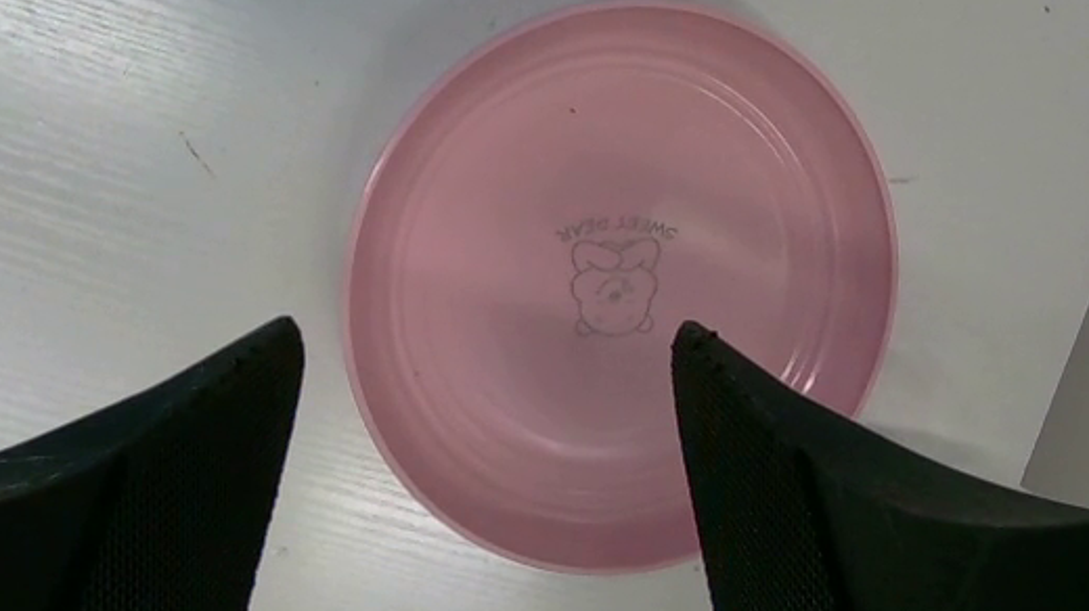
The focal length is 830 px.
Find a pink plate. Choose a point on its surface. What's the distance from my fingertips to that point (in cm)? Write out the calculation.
Where the fingertips would meet: at (484, 338), depth ~ 14.9 cm
Pink plate: at (631, 170), depth ~ 29.4 cm
Forward = object depth - fingertip depth = 29.4 - 14.9 = 14.5 cm
Right of the fingertips ~ 4.7 cm
Down from the fingertips ~ -4.1 cm
Distance = sqrt(forward**2 + right**2 + down**2) = sqrt(14.5**2 + 4.7**2 + (-4.1)**2) = 15.8 cm
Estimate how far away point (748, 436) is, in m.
0.100
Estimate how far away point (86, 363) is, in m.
0.264
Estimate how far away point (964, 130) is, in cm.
32.5
